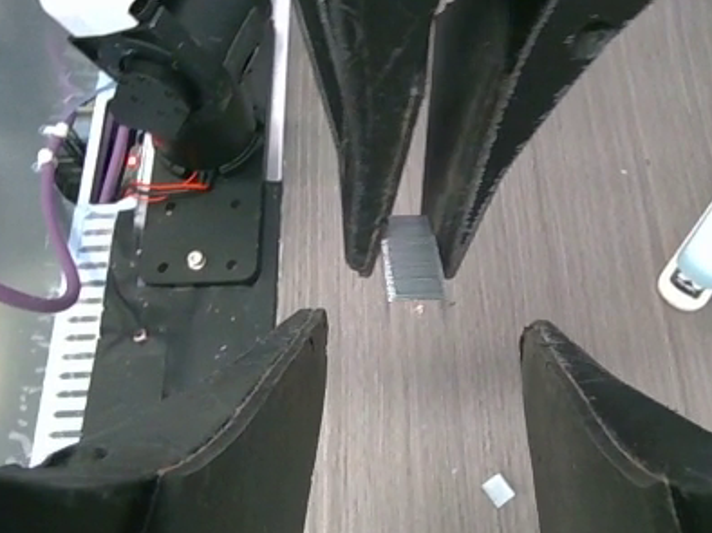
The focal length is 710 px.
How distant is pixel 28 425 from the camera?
0.409 meters

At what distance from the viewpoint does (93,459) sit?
0.075 meters

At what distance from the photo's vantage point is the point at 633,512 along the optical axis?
2.55 inches

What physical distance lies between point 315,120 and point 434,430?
0.703 feet

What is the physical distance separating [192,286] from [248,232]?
4.5 cm

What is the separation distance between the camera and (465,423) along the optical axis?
1.259 feet

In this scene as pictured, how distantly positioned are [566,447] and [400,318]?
1.033ft

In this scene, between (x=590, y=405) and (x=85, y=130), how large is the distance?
455 millimetres

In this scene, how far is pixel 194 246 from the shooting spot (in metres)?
0.433

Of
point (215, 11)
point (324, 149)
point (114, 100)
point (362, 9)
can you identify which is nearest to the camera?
point (362, 9)

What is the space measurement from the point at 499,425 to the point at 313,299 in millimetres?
129

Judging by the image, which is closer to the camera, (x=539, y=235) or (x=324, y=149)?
(x=539, y=235)

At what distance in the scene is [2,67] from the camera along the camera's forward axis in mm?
508

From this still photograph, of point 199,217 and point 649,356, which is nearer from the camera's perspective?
point 649,356

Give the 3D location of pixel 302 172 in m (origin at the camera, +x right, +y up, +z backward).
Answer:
(-0.033, 0.060, -0.454)

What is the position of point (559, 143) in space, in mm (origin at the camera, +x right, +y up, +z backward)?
(131, 79, -443)

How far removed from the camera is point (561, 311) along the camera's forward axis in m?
0.402

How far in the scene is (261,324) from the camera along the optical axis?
41.6cm

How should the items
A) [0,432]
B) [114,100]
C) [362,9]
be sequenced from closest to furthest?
[362,9] → [114,100] → [0,432]

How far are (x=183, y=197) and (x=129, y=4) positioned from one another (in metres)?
0.153

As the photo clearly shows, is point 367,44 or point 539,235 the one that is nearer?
point 367,44

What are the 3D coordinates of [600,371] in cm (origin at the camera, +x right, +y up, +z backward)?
(3.8, -1.6, -10.6)

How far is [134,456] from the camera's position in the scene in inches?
3.03
